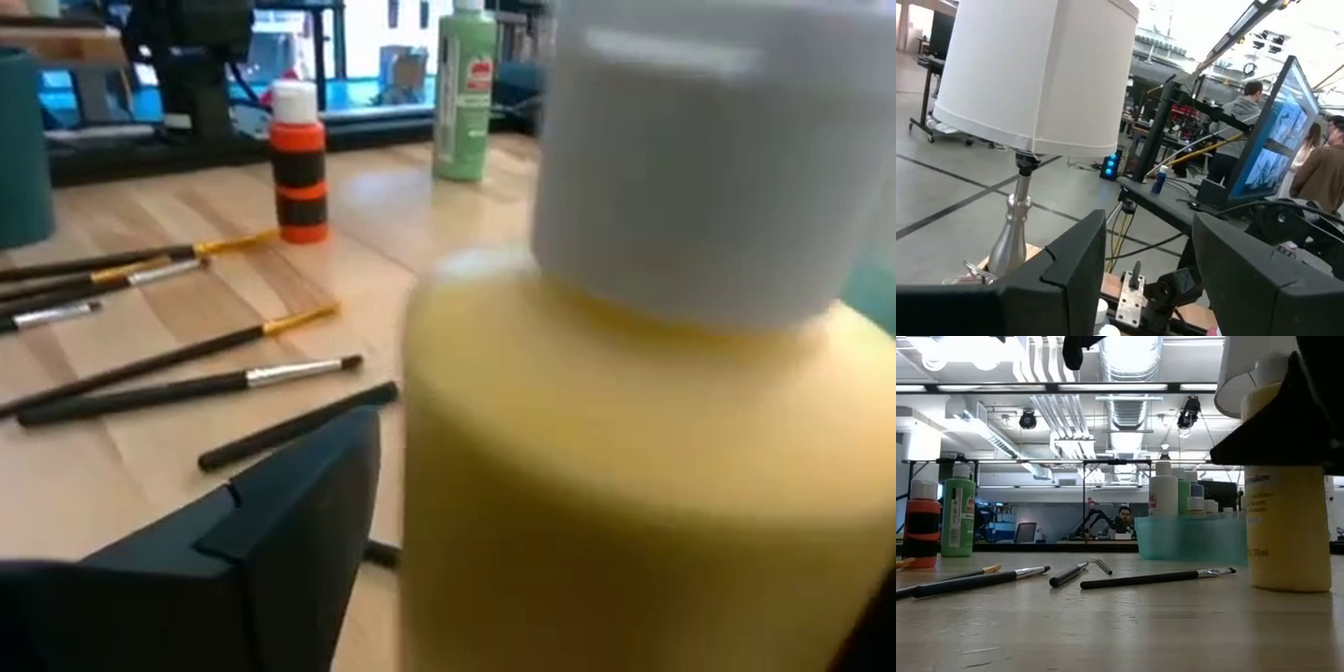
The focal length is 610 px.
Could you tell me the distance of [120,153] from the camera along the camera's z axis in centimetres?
50.2

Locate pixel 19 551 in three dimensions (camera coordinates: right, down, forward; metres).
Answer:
(-0.131, 0.066, 0.195)

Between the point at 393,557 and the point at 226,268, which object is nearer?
the point at 393,557

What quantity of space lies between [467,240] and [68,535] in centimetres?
30.0

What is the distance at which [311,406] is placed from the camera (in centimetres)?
26.2

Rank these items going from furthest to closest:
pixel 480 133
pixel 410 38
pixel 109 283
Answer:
pixel 410 38 > pixel 480 133 > pixel 109 283

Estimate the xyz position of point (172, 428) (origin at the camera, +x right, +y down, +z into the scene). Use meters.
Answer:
(-0.108, 0.036, 0.247)

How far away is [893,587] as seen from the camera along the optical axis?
0.194 feet

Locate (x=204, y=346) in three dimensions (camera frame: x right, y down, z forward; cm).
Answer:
(-11.3, 0.5, 29.3)

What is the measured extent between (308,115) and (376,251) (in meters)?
0.092

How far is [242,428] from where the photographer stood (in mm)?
249

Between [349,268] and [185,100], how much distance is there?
0.269 metres

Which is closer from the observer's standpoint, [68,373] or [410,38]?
[68,373]

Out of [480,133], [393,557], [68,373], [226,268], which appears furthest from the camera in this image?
[480,133]

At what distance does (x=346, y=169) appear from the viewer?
0.573m

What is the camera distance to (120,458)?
23.2 cm

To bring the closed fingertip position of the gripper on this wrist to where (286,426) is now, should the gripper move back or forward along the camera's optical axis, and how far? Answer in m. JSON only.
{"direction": "forward", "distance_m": 0.136}

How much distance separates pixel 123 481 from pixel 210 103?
0.410 meters

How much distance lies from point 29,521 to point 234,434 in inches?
2.70

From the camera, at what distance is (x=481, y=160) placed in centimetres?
55.8

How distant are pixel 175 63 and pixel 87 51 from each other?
1008 mm

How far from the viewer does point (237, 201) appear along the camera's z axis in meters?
0.484

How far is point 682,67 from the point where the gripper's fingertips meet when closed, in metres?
0.074

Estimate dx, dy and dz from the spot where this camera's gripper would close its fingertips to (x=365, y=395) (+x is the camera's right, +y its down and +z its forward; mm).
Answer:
(-54, 7, 156)

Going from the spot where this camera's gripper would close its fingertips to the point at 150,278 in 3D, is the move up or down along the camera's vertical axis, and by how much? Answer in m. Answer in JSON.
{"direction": "up", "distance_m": 0.050}

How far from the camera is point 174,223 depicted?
1.426ft

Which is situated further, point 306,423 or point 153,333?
point 153,333
